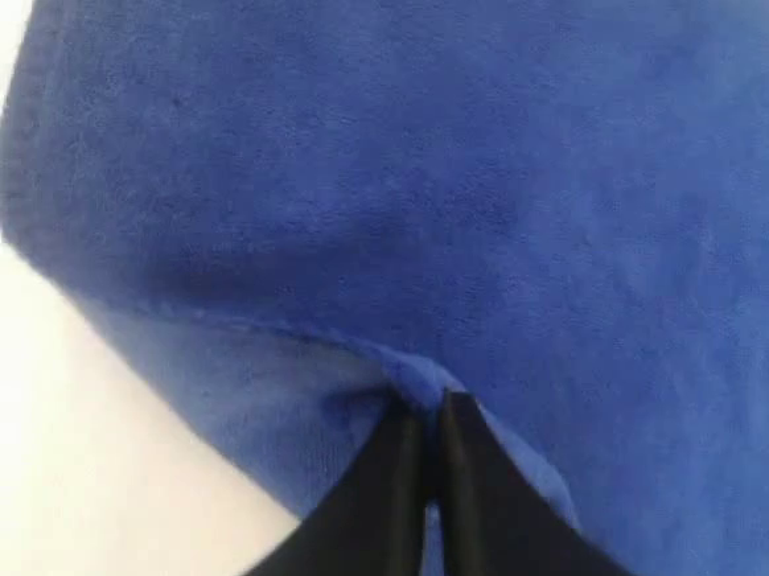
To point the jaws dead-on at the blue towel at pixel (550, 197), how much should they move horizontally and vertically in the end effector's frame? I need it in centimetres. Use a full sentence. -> Aligning the claw with the blue towel at pixel (550, 197) in the tool frame takes 3.7 cm to the right and 2.4 cm up.
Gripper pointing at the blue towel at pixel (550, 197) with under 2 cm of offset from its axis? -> no
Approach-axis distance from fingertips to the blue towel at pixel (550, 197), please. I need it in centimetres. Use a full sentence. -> The approach-axis offset between the TCP and the blue towel at pixel (550, 197) is 8.6 cm.
